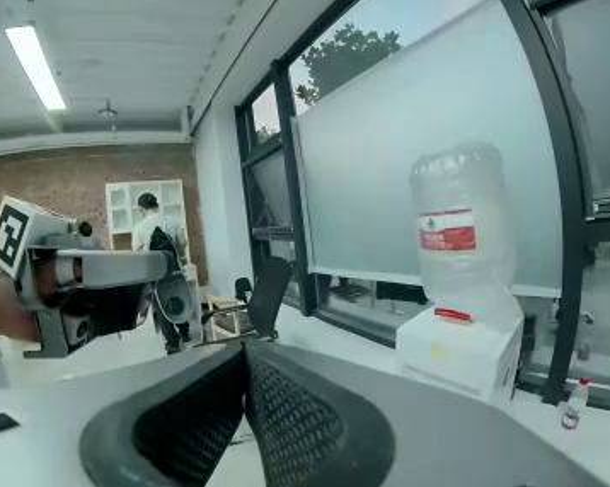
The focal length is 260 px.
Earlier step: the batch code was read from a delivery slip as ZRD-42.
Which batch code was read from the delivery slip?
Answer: ZRD-42
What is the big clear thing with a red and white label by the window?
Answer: It is a large plastic water jug.
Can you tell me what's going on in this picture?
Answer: A gripper with dark textured fingers is in the foreground of a bright room, with a large water jug on a white box by the windows and a person in a dark cap standing near white shelves at the back.
Given 3 meters, is the spot at (402, 126) nearer the camera than that?
Answer: yep
Does the gap between the lens and the white box located at (464, 351) exceed 0.3 meters?
Answer: yep
